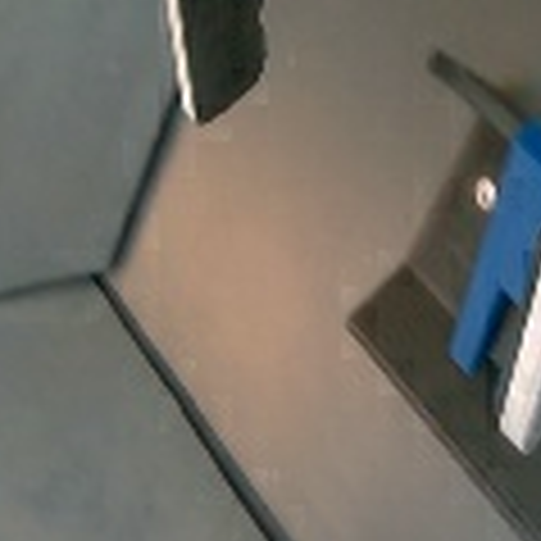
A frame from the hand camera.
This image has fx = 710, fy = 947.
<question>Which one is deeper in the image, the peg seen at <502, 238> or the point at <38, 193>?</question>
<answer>point at <38, 193></answer>
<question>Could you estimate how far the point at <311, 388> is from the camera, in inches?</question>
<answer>15.7</answer>
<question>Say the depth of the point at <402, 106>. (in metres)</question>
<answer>0.364</answer>
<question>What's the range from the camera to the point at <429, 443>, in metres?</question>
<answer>0.355</answer>
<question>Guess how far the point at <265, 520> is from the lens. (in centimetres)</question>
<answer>41.8</answer>
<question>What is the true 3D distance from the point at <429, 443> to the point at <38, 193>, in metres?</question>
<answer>0.275</answer>
